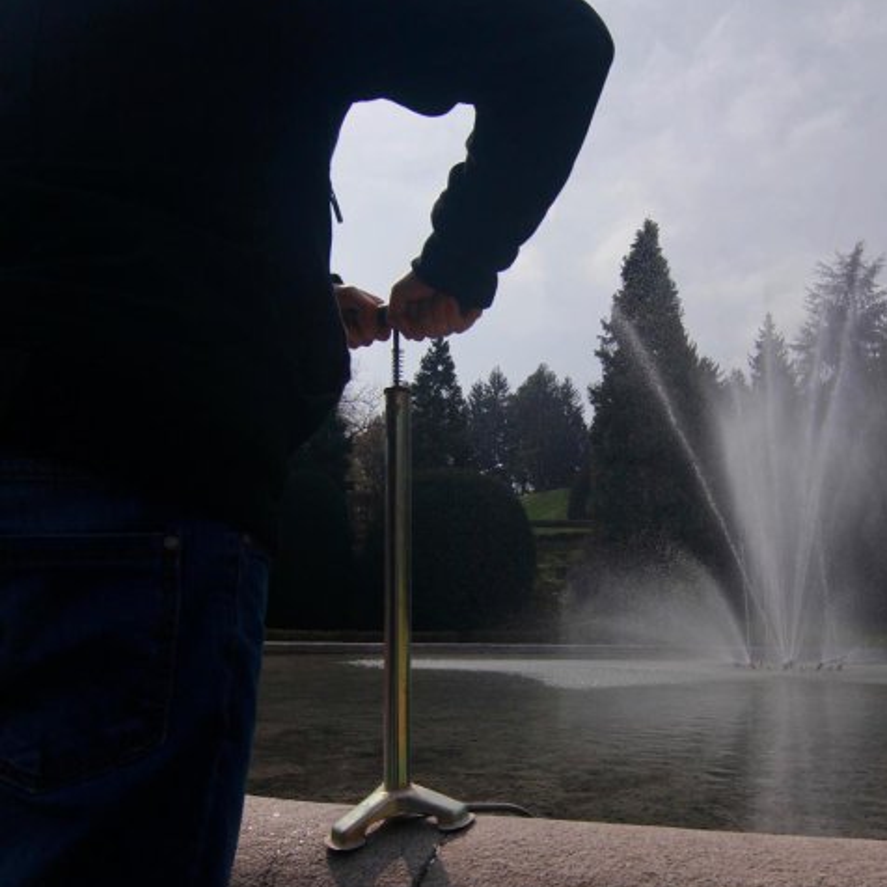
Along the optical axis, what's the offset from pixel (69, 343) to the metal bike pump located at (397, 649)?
It's 0.57 meters deeper.
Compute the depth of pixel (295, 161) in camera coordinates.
It's roughly 1.27 meters from the lens.
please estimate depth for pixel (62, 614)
Looks like 1.07 meters.
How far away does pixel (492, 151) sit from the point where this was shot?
Roughly 1.37 meters.
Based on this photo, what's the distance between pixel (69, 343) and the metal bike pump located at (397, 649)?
Somewhere around 0.68 meters.
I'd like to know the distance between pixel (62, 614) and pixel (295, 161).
About 0.50 meters apart.
